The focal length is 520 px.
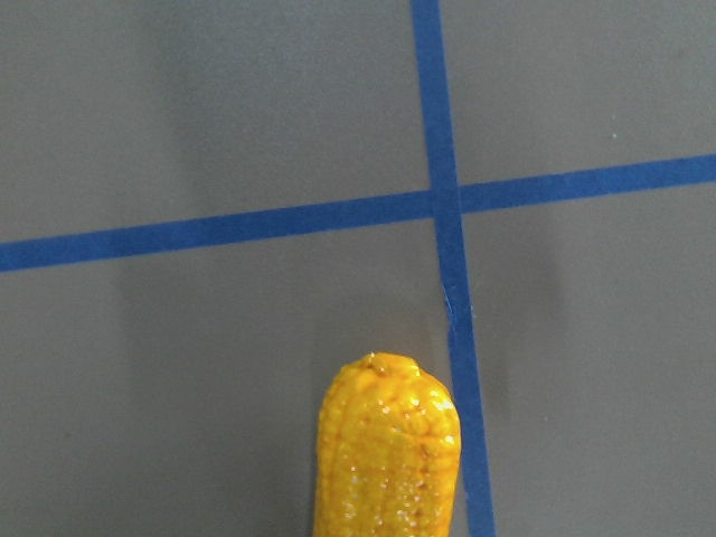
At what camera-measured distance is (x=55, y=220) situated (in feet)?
0.591

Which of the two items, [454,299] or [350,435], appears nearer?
[350,435]

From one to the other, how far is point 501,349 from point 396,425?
0.063 metres

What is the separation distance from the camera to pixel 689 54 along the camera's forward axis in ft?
0.627

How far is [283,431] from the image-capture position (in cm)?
19.1

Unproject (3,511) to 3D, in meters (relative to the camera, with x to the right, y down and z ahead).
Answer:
(-0.129, 0.089, 0.186)

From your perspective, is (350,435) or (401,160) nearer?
(350,435)

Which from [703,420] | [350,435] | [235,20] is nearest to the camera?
[350,435]

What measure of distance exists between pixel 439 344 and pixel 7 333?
0.155m

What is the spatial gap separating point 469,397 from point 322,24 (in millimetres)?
146

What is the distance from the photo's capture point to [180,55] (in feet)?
0.588

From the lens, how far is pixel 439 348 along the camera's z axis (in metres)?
0.193

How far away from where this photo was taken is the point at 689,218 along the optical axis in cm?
19.5

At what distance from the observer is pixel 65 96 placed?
178 millimetres

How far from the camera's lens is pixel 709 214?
0.643ft

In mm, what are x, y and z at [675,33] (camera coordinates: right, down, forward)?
(117, -87, 190)

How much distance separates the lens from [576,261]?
0.635 ft

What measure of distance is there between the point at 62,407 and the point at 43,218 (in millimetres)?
68

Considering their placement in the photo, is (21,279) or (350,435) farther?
(21,279)

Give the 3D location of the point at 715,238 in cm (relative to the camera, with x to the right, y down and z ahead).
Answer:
(13.7, -1.1, 19.7)

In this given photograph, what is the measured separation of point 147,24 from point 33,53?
1.58 inches

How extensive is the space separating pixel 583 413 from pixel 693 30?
14.9cm

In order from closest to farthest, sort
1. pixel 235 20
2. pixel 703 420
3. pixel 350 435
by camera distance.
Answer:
pixel 350 435
pixel 235 20
pixel 703 420
